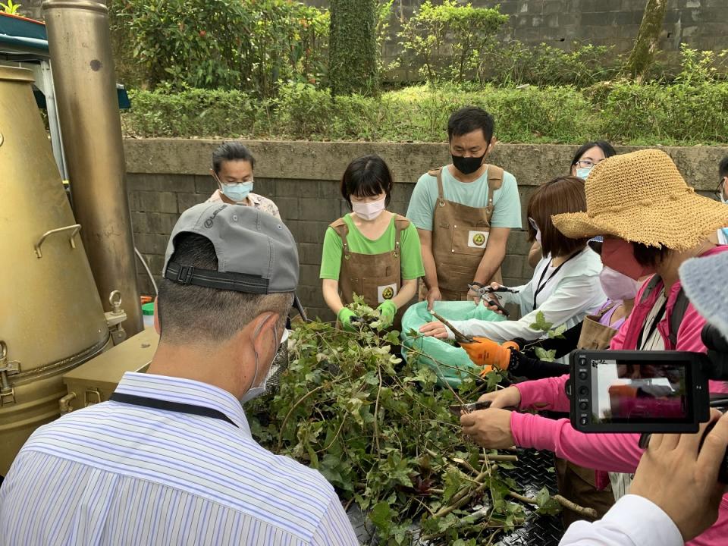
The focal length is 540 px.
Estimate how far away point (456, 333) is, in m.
2.463
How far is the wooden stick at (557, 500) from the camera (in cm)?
159.5
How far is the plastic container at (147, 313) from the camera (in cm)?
317.0
